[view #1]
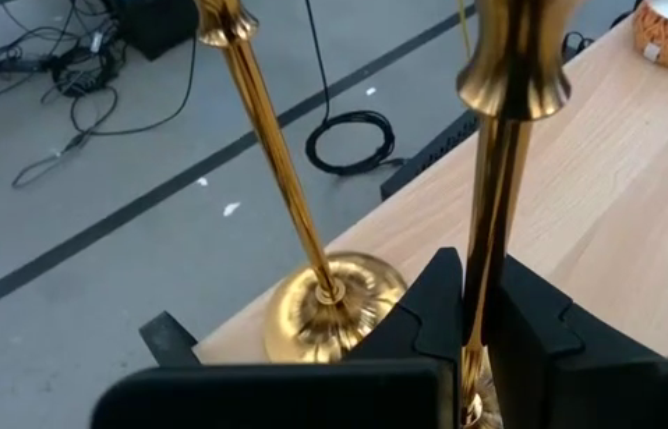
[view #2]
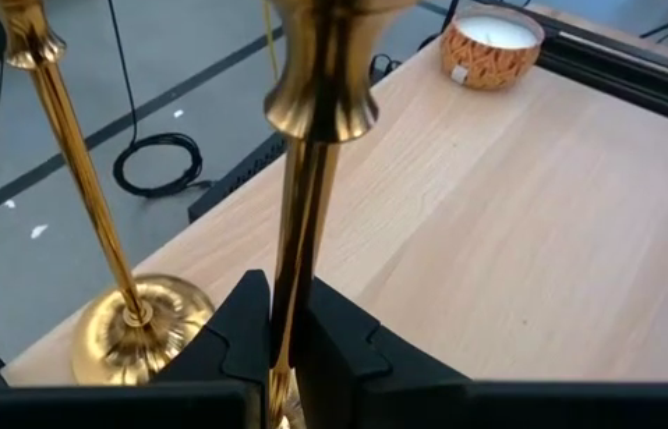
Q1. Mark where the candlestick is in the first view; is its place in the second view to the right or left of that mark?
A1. Left.

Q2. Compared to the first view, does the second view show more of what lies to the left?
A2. No.

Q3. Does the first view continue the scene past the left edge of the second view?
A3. Yes.

